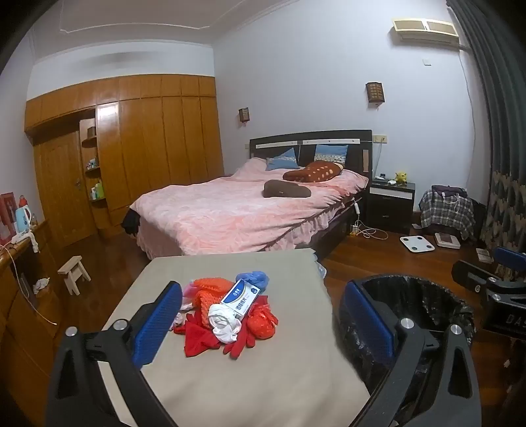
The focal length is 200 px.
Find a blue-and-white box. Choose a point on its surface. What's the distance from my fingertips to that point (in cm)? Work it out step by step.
Where the fingertips would meet: at (262, 276), depth ≈ 13.1 cm
Blue-and-white box: at (242, 295), depth ≈ 40.7 cm
Forward = object depth - fingertip depth = 40.7 - 13.1 = 27.6 cm
Right of the fingertips ≈ -4.4 cm
Down from the fingertips ≈ 11.8 cm
Distance = sqrt(forward^2 + right^2 + down^2) = sqrt(27.6^2 + (-4.4)^2 + 11.8^2) = 30.3 cm
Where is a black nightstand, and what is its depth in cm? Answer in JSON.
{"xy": [390, 203], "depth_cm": 165.7}
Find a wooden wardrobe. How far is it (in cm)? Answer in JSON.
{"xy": [156, 123], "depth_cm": 263.7}
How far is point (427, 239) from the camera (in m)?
1.447
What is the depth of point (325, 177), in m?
1.791
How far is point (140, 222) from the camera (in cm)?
156.3
